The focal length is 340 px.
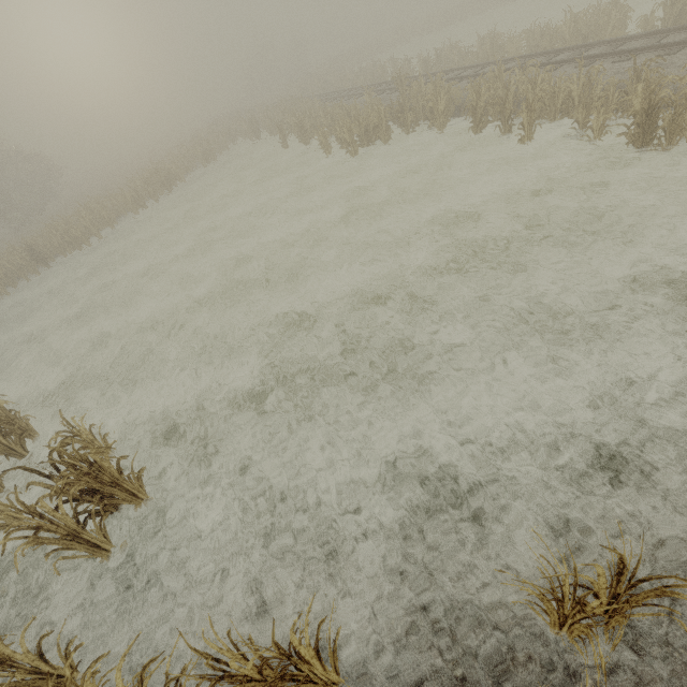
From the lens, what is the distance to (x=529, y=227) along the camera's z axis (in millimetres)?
8211

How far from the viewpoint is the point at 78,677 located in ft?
14.0

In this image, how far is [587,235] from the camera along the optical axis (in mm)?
7297

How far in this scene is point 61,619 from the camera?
196 inches

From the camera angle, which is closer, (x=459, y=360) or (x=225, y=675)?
(x=225, y=675)

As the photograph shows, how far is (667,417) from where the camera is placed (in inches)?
169

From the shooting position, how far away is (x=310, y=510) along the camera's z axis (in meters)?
4.94

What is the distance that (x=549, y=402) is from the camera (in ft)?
16.2

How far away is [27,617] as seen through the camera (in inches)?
204

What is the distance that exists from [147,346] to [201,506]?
6.28 meters

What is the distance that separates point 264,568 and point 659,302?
23.6ft

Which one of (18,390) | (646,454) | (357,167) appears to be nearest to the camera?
(646,454)

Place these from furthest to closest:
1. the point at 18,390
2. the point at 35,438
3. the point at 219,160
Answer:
the point at 219,160
the point at 18,390
the point at 35,438

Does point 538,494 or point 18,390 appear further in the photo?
point 18,390

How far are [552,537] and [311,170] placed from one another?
1834cm

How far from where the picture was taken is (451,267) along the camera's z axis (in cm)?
807

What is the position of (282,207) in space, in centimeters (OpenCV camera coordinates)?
(-266, -597, 1509)

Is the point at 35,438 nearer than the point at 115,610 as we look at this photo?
No

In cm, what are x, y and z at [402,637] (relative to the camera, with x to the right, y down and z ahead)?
(61, 308, 360)

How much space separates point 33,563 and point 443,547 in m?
6.87

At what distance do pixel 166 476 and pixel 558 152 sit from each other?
1343cm

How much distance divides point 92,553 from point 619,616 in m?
6.43
